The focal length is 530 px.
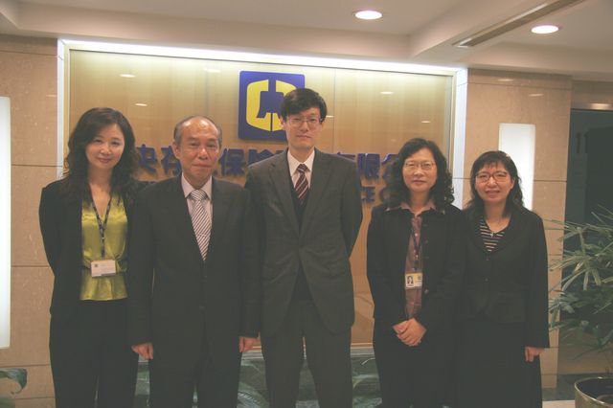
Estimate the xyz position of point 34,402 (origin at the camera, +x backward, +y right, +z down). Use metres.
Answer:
(-4.23, -2.19, 1.60)

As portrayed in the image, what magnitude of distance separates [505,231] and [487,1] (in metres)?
1.60

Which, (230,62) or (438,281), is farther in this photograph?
(230,62)

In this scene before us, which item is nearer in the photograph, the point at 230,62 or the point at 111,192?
the point at 111,192

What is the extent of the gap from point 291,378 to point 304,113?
1.31m

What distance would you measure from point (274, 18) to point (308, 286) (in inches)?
95.4

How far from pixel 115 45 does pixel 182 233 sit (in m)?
2.77

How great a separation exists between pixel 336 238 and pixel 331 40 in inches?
92.3

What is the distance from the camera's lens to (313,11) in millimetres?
3891

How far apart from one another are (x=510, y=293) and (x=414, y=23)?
93.4 inches

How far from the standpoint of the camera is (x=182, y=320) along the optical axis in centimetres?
236

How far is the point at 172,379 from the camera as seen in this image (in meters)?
2.40

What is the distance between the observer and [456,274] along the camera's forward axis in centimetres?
267

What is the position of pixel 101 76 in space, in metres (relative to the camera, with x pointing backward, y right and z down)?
(-4.51, -1.76, -1.10)

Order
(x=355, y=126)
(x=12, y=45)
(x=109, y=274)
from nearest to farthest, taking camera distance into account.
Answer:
(x=109, y=274) → (x=12, y=45) → (x=355, y=126)

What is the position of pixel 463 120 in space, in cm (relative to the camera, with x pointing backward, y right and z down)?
(-485, 145, -77)

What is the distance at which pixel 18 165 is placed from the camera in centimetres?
412

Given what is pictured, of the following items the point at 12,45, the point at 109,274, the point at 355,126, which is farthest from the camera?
the point at 355,126

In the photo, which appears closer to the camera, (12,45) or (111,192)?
(111,192)

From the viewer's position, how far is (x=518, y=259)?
8.84 feet

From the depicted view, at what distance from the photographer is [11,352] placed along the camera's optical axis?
4180 millimetres

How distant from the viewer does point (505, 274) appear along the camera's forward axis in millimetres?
2695

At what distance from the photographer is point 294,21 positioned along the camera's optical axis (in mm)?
4152
